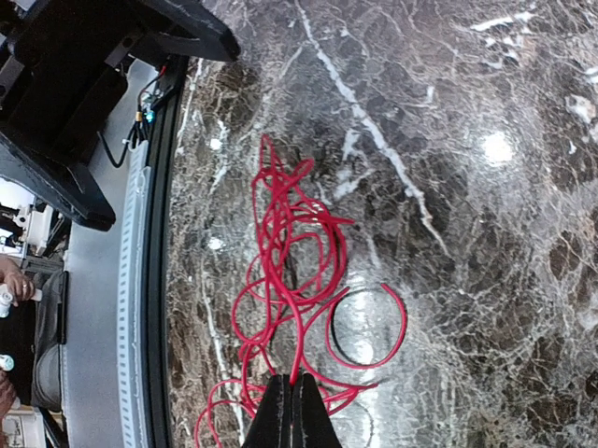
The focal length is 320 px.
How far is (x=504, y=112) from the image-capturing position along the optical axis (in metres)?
0.125

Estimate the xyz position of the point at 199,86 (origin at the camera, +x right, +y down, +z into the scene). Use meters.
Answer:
(-0.104, -0.159, 0.334)

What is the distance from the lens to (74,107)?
0.124 metres

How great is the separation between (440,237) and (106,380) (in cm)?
42.2

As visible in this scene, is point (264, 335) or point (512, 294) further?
point (264, 335)

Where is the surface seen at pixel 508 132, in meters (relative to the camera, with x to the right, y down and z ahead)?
(0.103, -0.044, 0.122)

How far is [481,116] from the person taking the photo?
5.21 inches

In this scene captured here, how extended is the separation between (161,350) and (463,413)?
0.837ft

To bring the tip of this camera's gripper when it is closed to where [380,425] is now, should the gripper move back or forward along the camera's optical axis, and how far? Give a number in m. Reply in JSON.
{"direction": "forward", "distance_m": 0.038}

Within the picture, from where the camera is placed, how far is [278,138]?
0.733 ft

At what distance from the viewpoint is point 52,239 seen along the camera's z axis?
738 millimetres

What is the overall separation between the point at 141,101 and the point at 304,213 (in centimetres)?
38.9

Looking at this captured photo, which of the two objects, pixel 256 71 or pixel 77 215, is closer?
pixel 77 215

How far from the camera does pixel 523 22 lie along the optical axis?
0.392 ft

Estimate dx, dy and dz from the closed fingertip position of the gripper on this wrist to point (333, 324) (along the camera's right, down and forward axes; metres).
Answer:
(0.022, 0.001, 0.070)

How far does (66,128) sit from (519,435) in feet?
0.813

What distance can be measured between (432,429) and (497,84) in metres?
0.170

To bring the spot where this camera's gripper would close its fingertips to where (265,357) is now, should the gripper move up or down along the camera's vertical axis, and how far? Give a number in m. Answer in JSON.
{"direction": "down", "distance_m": 0.030}

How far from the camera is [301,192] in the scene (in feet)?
0.636

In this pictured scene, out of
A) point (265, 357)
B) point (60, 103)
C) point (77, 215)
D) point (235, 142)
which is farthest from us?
point (235, 142)

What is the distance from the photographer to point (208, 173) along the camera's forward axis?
274 mm

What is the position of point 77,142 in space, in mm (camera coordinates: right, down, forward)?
(-109, -42, 136)

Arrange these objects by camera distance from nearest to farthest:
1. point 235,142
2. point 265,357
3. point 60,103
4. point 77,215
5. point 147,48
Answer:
point 77,215 < point 60,103 < point 265,357 < point 235,142 < point 147,48

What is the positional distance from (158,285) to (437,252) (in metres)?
0.256

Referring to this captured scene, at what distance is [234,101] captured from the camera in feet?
0.905

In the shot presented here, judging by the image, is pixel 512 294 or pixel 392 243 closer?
pixel 512 294

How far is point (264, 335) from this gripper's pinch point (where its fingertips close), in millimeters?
97
